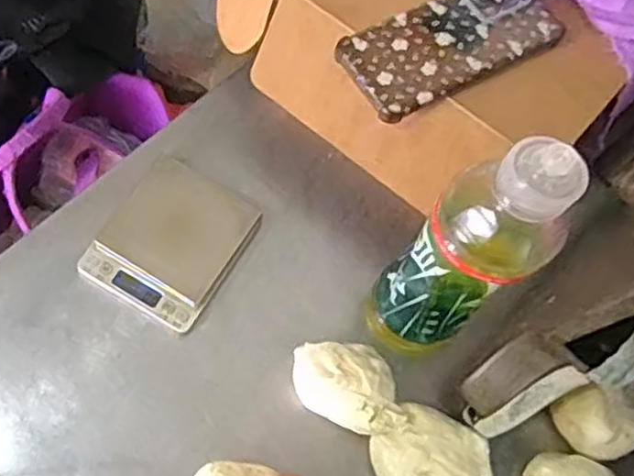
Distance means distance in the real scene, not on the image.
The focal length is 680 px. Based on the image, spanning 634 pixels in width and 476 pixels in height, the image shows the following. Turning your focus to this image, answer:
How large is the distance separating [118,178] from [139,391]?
0.594 feet

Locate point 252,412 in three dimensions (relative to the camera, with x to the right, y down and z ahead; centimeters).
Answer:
(-5.2, 13.4, 51.6)

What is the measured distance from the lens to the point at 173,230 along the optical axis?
540 millimetres

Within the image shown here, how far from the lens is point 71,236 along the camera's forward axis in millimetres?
536

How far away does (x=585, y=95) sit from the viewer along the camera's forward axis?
0.574 metres

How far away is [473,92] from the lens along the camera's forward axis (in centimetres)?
55.8

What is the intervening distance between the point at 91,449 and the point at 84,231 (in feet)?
0.578

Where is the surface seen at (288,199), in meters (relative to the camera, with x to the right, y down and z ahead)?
(-0.029, -0.032, 0.594)

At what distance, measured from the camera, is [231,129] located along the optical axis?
608mm

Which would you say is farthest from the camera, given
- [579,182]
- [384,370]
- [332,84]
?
[332,84]

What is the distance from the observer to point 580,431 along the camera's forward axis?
523mm

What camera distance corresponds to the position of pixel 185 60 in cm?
102.4

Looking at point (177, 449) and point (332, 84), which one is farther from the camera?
point (332, 84)

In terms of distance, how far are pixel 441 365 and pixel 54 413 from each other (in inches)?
11.70

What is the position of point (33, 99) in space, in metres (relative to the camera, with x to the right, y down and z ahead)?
(-0.329, -0.161, 0.750)

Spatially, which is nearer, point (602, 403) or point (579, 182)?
point (579, 182)

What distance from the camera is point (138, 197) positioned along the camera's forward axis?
0.548m

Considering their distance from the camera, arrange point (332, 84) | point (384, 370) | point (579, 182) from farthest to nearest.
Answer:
point (332, 84) → point (384, 370) → point (579, 182)

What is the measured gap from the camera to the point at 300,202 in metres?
0.595

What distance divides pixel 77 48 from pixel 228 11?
0.246 meters

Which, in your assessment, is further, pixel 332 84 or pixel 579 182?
pixel 332 84

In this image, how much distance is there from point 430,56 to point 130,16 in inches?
16.57

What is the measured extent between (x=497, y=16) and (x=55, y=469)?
0.483 metres
